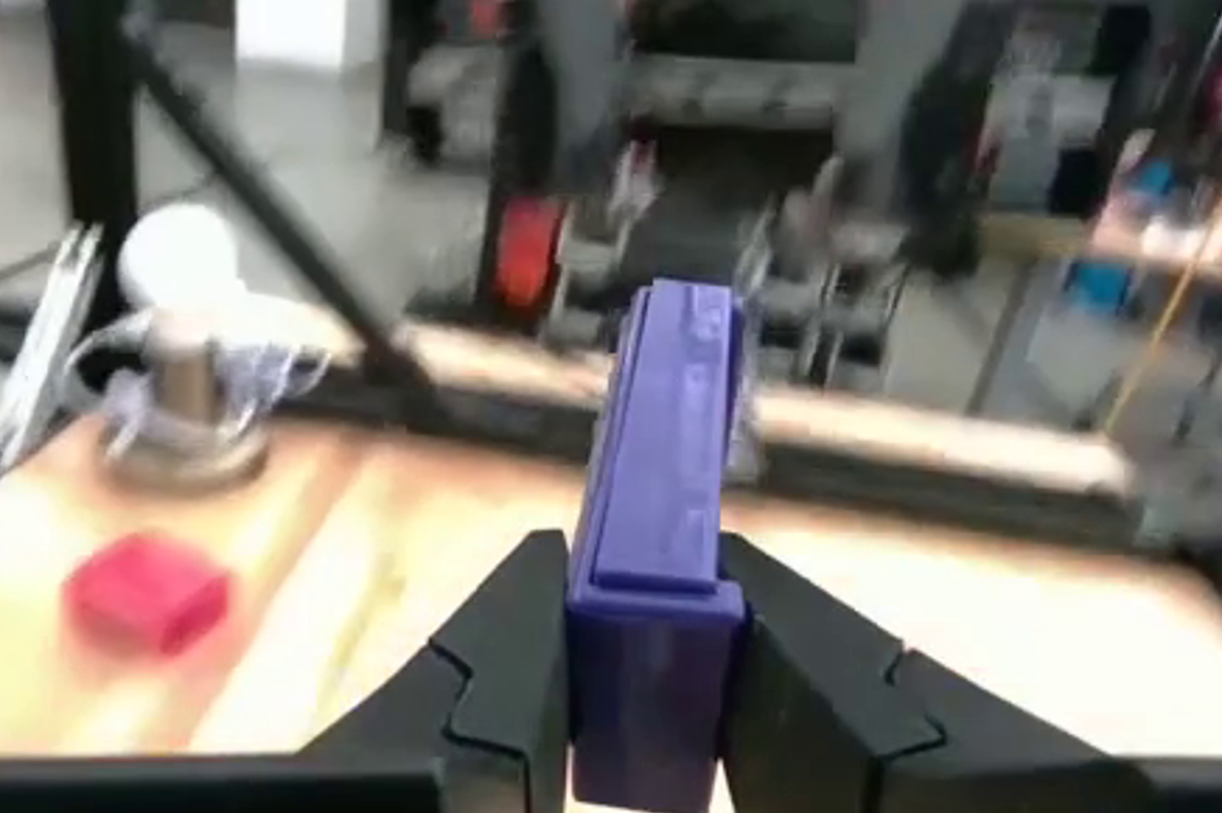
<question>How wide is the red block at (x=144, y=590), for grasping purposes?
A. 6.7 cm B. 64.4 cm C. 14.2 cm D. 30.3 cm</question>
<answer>A</answer>
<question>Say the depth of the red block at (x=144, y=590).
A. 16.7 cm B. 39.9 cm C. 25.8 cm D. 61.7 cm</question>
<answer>B</answer>
